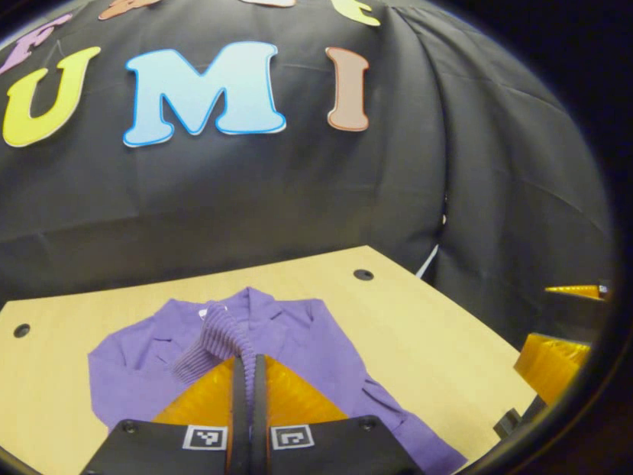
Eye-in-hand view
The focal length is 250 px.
Q1. Need depth of the surface at (295, 431) from the camera. Give it in mm.
A1. 57

Q2. What's the depth of the pale wooden bench at pixel (432, 341) in this frame? Give it in mm.
A2. 445

Q3. Along the viewing direction, how far away is the surface at (270, 168)? Give it in mm.
A3. 593

Q4. Which one is less deep in the scene, the surface at (318, 78) or the purple garment at pixel (295, 341)?
A4. purple garment at pixel (295, 341)

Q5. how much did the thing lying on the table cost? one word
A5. Unknown

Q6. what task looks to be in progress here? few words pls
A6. folding a piece of clothing

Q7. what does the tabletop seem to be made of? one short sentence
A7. It looks like light wood or a wood-effect laminate.

